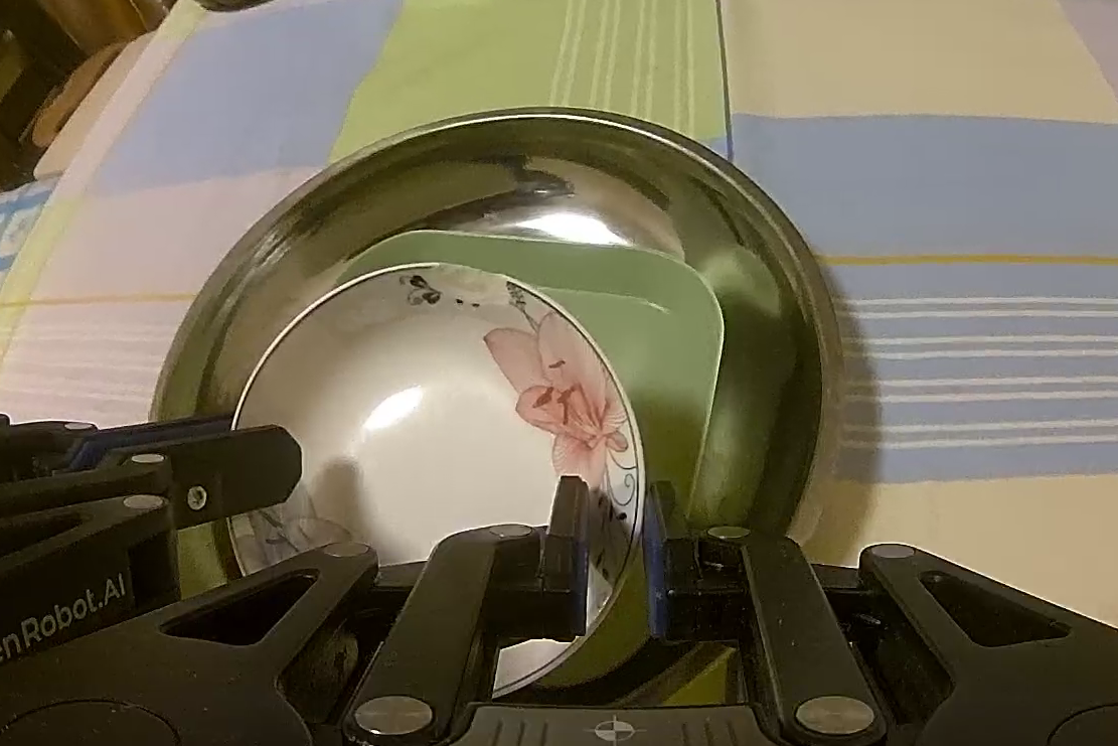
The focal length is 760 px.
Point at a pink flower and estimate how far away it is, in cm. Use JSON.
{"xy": [567, 392], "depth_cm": 16.6}
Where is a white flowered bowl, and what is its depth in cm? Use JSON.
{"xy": [439, 396], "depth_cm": 17.7}
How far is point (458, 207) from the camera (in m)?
0.266
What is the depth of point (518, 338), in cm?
17.2
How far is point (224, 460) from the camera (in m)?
0.147
